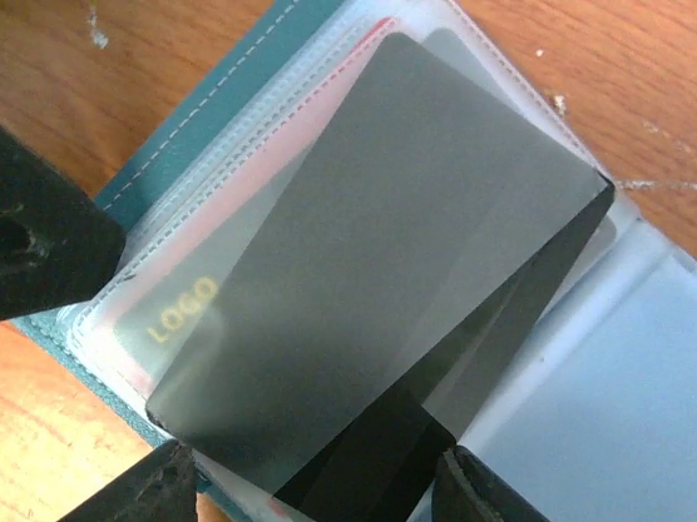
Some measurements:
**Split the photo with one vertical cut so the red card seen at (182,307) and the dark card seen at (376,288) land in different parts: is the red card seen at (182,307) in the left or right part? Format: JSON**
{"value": "left"}

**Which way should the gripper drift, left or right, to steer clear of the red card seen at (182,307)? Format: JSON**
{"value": "right"}

